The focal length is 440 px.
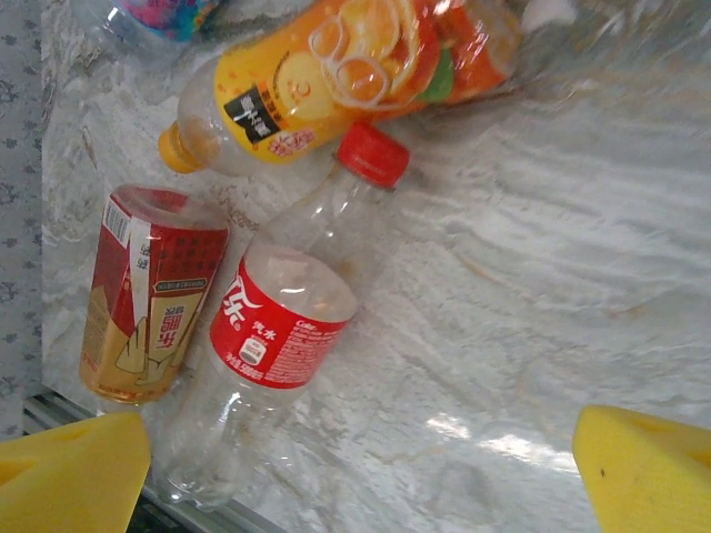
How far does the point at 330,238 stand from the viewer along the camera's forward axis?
0.696ft

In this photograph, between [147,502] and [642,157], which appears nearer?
[642,157]

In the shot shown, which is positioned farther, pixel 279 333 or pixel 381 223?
pixel 381 223

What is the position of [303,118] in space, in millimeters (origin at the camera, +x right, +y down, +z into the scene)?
(-24, -67, 194)

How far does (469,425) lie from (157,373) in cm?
21.1

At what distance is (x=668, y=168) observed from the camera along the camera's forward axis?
15.6 centimetres

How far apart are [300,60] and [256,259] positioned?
0.088m

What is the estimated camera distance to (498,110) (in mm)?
191

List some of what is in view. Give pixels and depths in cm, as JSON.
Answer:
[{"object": "red-and-gold drink carton", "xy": [150, 293], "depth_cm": 25.9}]

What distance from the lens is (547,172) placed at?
0.180 m

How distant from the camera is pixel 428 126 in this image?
0.689 ft

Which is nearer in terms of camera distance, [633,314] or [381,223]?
[633,314]

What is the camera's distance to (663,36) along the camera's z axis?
0.511 feet

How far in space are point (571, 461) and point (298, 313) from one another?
130 millimetres

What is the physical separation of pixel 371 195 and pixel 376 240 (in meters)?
0.037

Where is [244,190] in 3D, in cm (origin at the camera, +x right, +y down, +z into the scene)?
(-7.4, -5.1, 28.7)

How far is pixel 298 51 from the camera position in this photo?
0.177 metres

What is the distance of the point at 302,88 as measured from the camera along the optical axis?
0.599 ft
